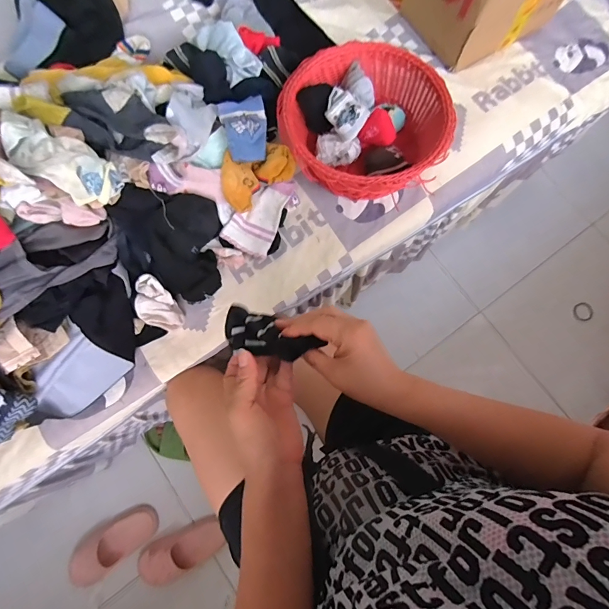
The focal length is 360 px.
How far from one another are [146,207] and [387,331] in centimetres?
78.8

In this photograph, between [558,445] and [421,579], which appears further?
[558,445]

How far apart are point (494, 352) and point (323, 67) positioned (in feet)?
2.878

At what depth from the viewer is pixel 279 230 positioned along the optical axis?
63.2 cm

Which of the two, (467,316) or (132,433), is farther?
(467,316)

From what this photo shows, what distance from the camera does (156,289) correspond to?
0.550 metres

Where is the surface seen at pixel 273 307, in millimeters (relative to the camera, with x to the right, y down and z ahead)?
(-54, 5, 618)

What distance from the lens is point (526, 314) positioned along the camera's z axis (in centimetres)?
107.5

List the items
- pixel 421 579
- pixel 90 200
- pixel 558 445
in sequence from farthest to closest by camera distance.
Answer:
pixel 90 200, pixel 558 445, pixel 421 579

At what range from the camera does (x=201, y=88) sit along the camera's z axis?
585 mm

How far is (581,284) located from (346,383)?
111.1 cm

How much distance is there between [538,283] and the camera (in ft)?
3.585

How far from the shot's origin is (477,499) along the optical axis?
266 mm

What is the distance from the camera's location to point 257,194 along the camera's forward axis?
594 millimetres

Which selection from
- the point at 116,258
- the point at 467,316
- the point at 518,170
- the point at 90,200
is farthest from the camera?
the point at 467,316

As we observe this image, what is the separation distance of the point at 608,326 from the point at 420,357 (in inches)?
21.77

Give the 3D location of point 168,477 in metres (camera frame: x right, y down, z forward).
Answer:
(-0.360, 0.456, 0.946)

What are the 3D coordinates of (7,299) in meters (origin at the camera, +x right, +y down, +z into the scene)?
(-0.372, -0.006, 0.450)

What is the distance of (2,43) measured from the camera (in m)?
0.695

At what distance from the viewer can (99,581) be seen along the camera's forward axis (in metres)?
0.895

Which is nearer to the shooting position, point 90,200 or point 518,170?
point 90,200

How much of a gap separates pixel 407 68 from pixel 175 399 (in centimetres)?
68.4

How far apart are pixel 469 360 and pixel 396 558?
894 mm
